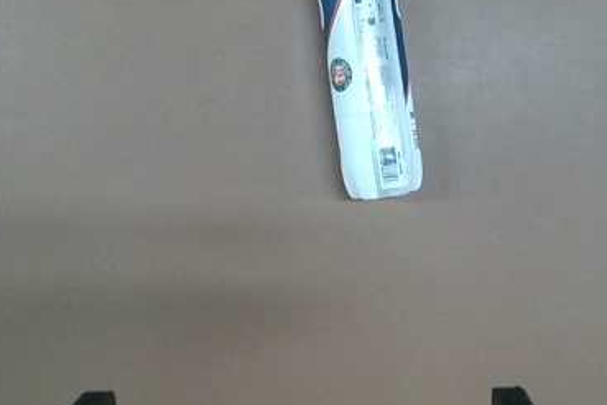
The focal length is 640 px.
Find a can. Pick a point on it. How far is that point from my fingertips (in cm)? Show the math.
Where the fingertips would meet: pixel (305, 399), depth ≈ 16.4 cm
Can: pixel (367, 69), depth ≈ 56.3 cm
Forward = object depth - fingertip depth = 56.3 - 16.4 = 39.9 cm
Right of the fingertips ≈ 2.9 cm
Down from the fingertips ≈ -14.6 cm
Total distance = sqrt(forward^2 + right^2 + down^2) = sqrt(39.9^2 + 2.9^2 + (-14.6)^2) = 42.6 cm
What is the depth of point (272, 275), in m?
0.65
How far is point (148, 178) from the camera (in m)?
0.64
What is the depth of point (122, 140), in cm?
64.1
